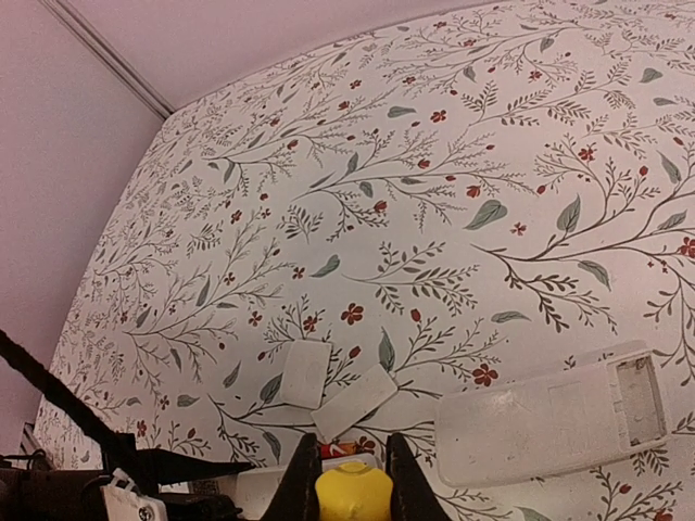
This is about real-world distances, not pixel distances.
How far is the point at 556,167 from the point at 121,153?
789 millimetres

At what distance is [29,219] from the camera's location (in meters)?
0.495

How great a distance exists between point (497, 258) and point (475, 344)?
6.0cm

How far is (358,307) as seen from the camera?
0.267 meters

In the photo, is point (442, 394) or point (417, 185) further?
point (417, 185)

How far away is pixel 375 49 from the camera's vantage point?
0.444m

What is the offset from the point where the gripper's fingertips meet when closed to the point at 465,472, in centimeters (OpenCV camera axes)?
(6.0, 6.0, 7.3)

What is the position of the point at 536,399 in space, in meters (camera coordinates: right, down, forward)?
(0.098, 0.074, 0.168)

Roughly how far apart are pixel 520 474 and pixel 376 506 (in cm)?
13.8

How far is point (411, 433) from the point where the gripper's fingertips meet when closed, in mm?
130

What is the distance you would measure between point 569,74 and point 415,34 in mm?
224

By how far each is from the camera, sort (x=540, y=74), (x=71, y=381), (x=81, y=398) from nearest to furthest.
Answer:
(x=540, y=74) → (x=81, y=398) → (x=71, y=381)

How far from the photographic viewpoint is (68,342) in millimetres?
474

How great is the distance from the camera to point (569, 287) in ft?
0.663

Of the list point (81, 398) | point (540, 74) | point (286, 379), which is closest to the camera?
point (286, 379)

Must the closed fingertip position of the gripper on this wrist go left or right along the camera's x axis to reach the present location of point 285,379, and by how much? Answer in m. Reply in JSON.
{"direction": "left", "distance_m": 0.048}

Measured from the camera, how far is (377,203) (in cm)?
30.6

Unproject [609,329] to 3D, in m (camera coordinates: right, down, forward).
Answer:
(0.153, 0.041, 0.178)

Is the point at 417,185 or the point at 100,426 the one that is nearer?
the point at 100,426

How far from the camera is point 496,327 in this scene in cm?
21.4

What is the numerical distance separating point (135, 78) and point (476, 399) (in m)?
0.865

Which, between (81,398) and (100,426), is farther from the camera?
(81,398)

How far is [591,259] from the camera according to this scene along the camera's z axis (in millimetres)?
202

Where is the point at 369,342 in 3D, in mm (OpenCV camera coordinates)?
(14, 57, 250)

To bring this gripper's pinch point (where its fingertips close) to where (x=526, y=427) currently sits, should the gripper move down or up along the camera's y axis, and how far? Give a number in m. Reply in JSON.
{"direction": "down", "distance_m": 0.035}

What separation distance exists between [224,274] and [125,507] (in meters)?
0.258

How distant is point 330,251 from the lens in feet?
0.999
